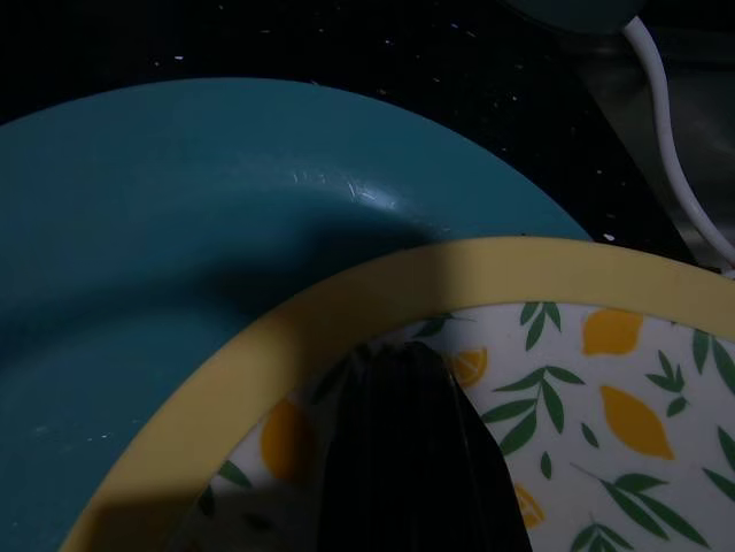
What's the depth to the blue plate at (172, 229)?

~102 mm

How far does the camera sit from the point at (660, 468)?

~101 mm

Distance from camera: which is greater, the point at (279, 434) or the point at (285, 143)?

the point at (285, 143)

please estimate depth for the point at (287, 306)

~90 mm

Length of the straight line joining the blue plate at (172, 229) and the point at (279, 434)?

~50 mm

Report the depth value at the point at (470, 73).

~208 mm

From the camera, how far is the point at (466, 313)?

~100 mm

